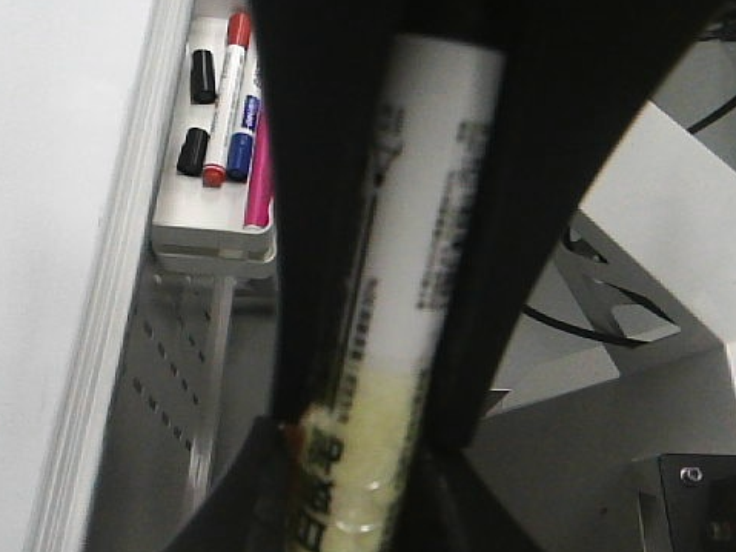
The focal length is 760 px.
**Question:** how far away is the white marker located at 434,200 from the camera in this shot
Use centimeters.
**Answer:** 9.2

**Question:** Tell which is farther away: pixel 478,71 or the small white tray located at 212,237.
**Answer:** small white tray located at 212,237

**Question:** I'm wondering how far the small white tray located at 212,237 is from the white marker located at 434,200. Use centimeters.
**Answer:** 40.5

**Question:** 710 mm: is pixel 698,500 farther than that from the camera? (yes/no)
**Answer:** no

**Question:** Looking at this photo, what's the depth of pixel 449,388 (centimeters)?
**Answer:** 10.4

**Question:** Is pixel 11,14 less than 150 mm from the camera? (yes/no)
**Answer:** no

